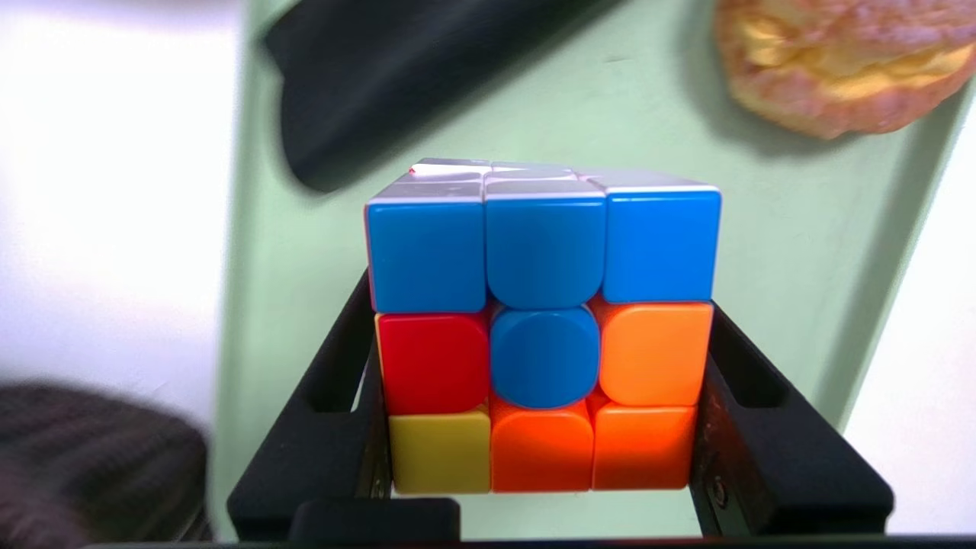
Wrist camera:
The cube appears at a camera distance of 0.09 m.
For the cube, the width is 0.02 m.
